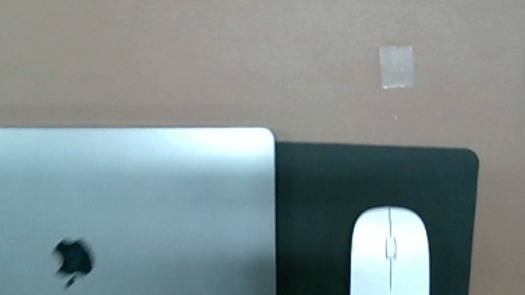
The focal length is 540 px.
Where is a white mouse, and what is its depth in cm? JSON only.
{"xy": [390, 244], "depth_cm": 39.6}
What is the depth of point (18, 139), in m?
0.40
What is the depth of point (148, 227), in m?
0.40
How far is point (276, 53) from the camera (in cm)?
39.7
